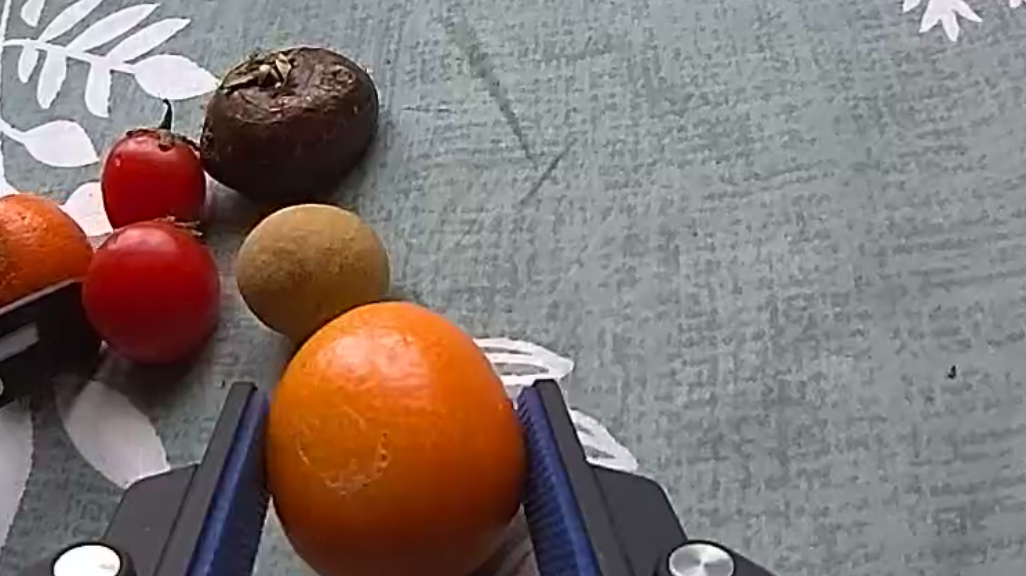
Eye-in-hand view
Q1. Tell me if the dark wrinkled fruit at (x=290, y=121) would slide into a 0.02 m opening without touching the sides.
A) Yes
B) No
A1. B) No

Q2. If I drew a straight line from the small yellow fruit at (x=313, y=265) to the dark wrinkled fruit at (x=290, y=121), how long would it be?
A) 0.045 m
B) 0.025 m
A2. A) 0.045 m

